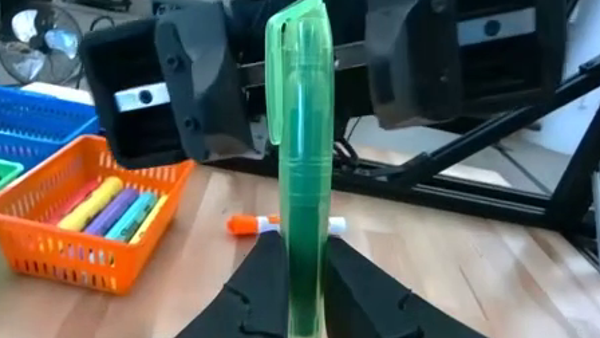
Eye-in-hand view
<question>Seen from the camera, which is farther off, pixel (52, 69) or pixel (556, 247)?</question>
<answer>Pixel (52, 69)</answer>
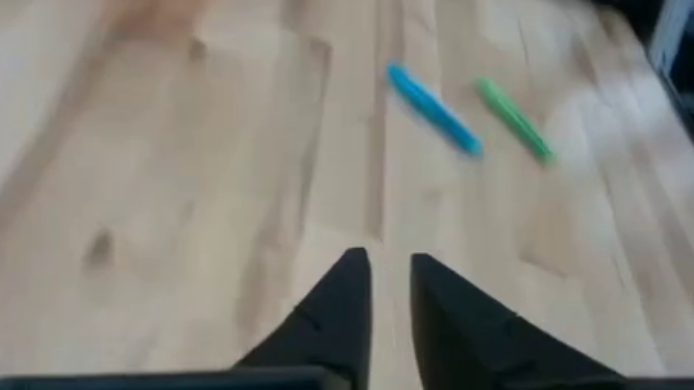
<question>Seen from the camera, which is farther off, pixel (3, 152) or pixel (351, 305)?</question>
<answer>Pixel (3, 152)</answer>
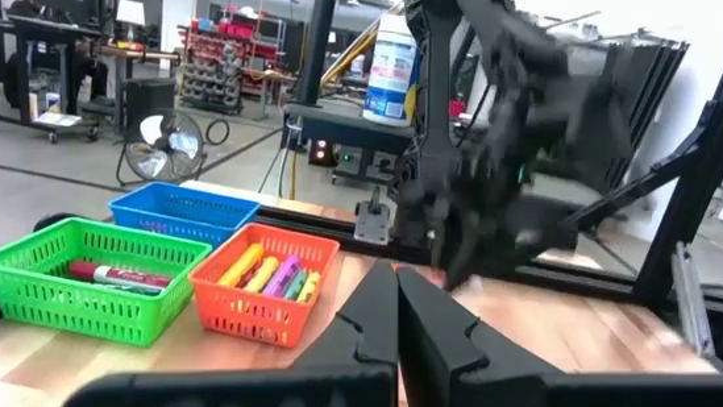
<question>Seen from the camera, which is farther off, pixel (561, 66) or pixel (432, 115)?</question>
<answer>Pixel (432, 115)</answer>
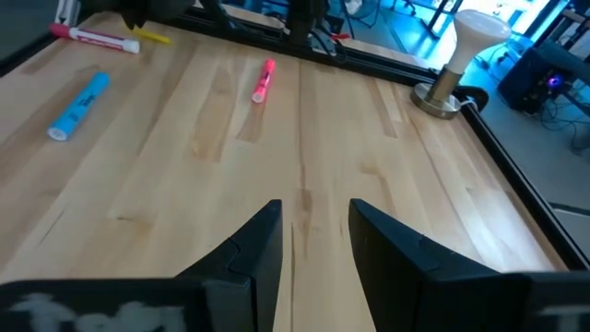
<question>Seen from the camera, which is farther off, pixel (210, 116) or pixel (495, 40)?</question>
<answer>Pixel (495, 40)</answer>
